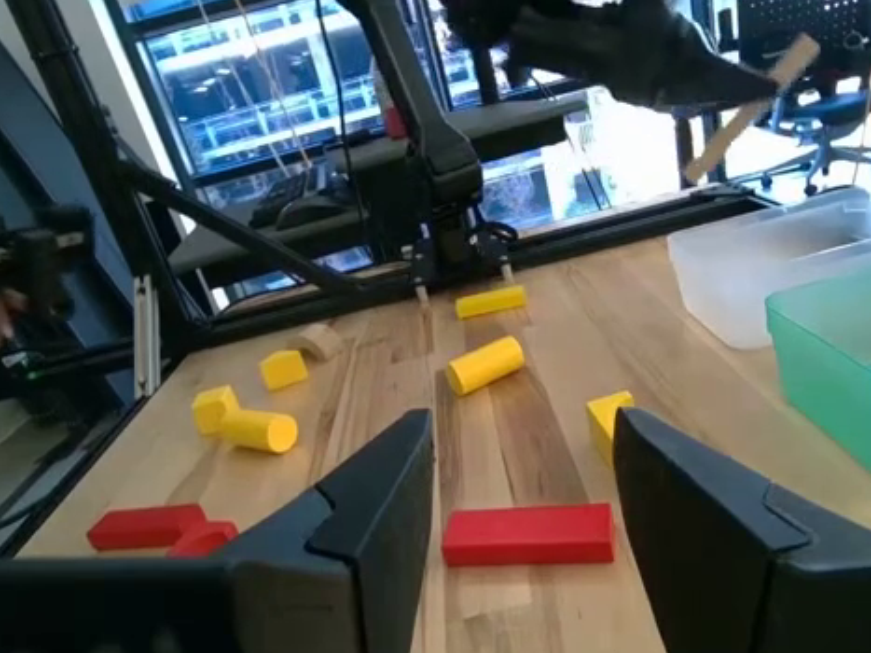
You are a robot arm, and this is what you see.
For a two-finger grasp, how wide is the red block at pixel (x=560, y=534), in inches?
It's about 1.1 inches across.
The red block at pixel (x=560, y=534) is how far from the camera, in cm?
Maybe 31.2 centimetres.
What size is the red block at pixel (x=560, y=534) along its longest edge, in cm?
It comes to about 8.9 centimetres.
